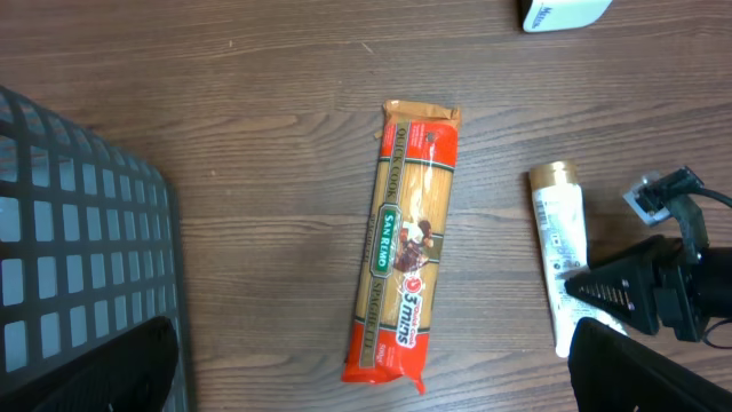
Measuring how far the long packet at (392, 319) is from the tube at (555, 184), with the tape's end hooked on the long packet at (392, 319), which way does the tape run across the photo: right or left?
right
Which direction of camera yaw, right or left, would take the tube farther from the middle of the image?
left
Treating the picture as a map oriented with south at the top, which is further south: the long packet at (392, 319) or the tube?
the tube
